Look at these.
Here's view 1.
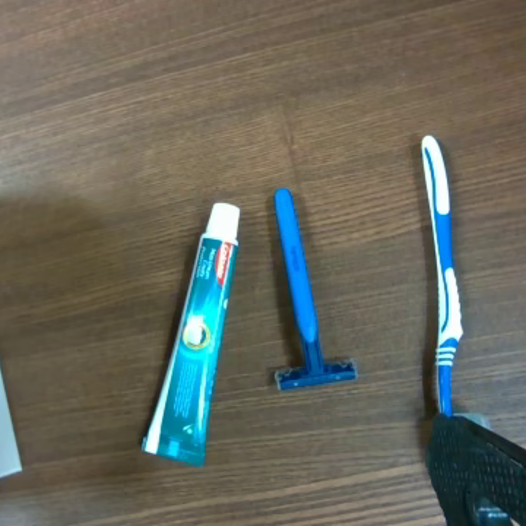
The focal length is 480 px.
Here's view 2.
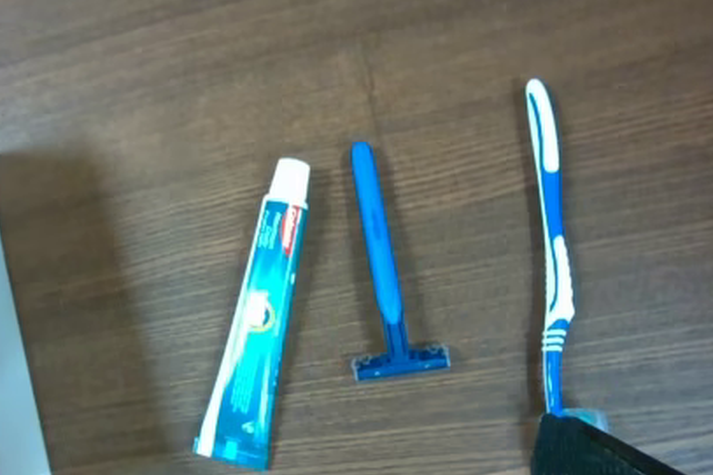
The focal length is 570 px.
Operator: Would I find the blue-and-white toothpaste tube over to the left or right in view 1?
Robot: Left
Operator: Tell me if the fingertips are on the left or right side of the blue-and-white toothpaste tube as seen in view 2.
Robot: Right
